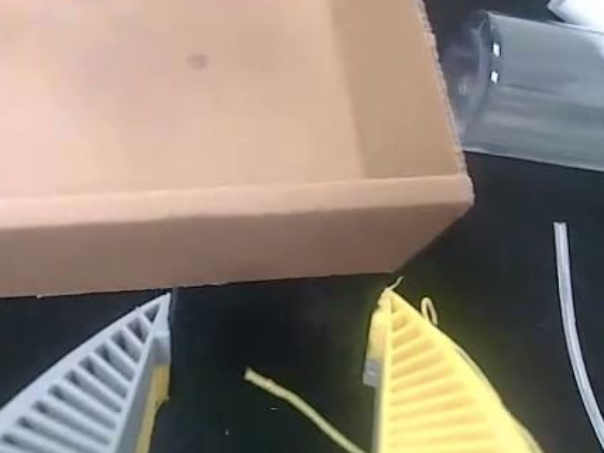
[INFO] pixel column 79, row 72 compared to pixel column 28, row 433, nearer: pixel column 28, row 433
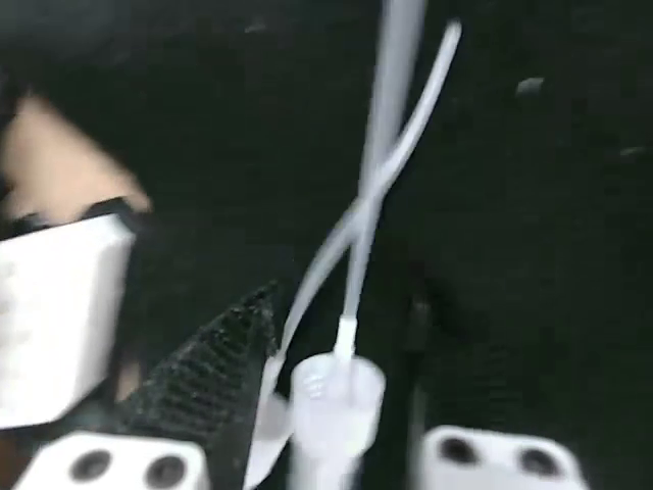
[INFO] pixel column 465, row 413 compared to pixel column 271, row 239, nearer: pixel column 465, row 413
